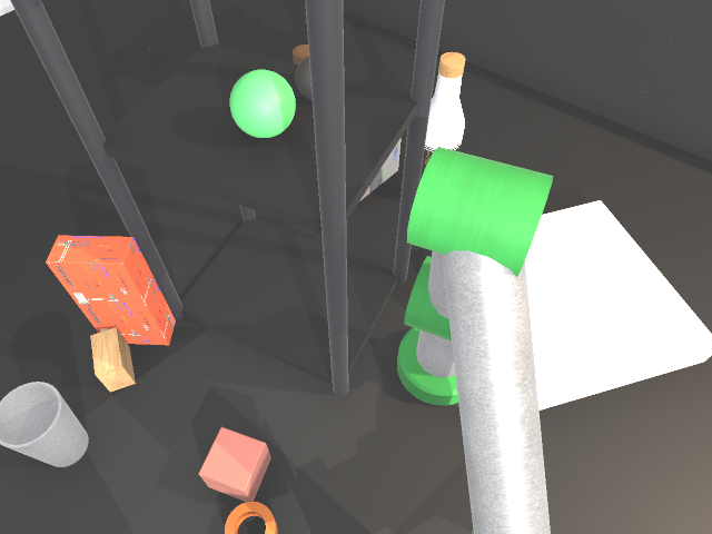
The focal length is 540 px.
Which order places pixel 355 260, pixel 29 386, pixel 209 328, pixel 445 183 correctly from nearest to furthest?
1. pixel 445 183
2. pixel 29 386
3. pixel 209 328
4. pixel 355 260

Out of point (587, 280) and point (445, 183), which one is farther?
point (587, 280)

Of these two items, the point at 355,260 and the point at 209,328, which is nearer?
the point at 209,328

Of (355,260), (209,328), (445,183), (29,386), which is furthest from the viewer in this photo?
(355,260)

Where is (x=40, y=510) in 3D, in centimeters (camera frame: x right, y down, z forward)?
(-34.1, 26.3, 55.7)

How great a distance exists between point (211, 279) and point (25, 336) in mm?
256

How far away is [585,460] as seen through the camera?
23.67 inches

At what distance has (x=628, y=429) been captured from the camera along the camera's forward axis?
0.62m

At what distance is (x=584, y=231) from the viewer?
0.74 metres

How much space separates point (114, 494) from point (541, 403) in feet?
1.58

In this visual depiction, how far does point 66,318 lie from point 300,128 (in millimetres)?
451

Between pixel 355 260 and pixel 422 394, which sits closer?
pixel 422 394

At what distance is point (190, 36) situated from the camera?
1.13m

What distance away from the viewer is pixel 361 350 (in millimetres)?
677

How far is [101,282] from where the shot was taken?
1.862 feet

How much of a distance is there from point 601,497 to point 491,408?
0.28 m

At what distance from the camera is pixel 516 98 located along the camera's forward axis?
989 millimetres

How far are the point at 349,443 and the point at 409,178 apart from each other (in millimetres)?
303

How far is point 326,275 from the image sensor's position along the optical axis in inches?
17.73

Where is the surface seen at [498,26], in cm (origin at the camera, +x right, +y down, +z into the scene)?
(25.2, -42.7, 97.1)

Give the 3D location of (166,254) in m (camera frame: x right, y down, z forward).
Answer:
(-0.279, -0.019, 0.770)

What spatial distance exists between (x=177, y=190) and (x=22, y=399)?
0.41m

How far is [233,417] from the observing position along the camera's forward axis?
62.2cm
